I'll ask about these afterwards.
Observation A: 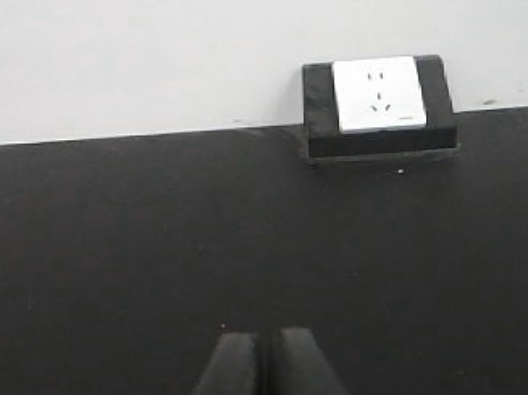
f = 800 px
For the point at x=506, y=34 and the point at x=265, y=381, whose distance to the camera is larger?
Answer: The point at x=506, y=34
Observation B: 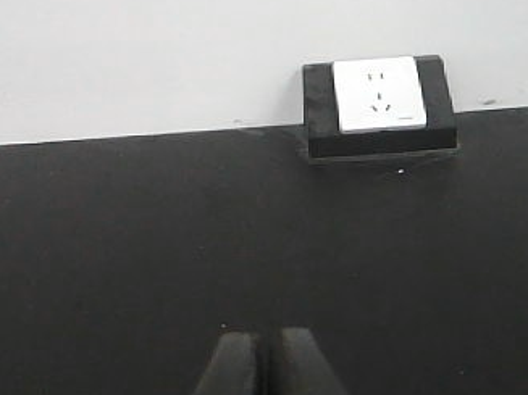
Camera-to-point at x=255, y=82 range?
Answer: 83.7 centimeters
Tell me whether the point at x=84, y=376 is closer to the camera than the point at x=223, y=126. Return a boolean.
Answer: True
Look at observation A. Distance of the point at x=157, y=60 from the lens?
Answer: 81.9 centimeters
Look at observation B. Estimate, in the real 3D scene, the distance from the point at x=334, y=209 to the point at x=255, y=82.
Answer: 20.8 centimeters
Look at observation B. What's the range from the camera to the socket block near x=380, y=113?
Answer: 77.6 centimeters
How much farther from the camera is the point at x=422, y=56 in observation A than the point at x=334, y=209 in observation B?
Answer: 12.5 centimeters
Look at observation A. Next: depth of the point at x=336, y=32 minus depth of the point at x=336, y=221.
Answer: 14.1 centimeters
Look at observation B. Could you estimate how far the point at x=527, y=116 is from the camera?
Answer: 83.4 centimeters
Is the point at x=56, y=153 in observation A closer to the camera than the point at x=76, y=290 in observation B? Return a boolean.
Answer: False
